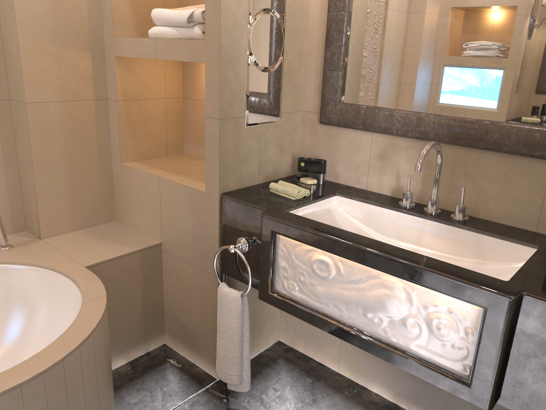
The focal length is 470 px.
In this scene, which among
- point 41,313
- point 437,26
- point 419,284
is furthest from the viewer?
point 41,313

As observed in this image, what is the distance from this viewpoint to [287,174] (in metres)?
2.11

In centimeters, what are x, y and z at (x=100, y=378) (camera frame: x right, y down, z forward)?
(-57, 57, 155)

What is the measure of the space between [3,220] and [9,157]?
0.93 feet

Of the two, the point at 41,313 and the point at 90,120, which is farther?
the point at 90,120

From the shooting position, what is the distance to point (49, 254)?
6.46 feet

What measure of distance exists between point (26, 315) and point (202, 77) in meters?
1.30

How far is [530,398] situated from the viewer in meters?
1.19

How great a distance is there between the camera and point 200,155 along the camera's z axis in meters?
2.42

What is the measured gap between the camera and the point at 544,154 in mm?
1466

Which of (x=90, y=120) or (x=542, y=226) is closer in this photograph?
(x=542, y=226)

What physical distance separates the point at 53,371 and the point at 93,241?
35.0 inches

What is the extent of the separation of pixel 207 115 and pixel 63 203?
87cm

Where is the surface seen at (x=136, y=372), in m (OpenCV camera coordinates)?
(-0.61, 0.74, 2.10)

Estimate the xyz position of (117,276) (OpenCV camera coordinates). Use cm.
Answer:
(-66, 30, 201)

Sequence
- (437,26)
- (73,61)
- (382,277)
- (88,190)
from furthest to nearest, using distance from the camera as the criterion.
(88,190), (73,61), (437,26), (382,277)

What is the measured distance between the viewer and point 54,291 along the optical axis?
6.08 feet

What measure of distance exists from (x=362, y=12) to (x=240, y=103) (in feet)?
1.89

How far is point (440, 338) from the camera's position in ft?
4.24

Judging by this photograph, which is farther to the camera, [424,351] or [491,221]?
[491,221]

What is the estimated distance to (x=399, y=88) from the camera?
1749mm

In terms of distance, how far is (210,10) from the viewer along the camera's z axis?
164 centimetres

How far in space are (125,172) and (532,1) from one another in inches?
68.5
